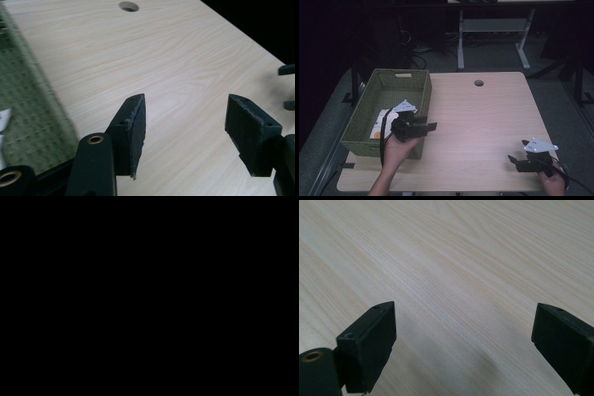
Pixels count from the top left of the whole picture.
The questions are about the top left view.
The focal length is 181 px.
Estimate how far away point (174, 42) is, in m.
0.408
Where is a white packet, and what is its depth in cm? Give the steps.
Position in the image: (2, 122)
Edges: (0, 131), (5, 109)
Size in the image = sqrt((5 - 0)^2 + (131 - 109)^2) = 23 px
Actual size ≈ 2.7 cm
Depth = focal length * actual size / size in the image = 181 * 2.7 / 23 = 21.2 cm
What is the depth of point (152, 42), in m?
0.385
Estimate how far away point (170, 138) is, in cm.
26.5
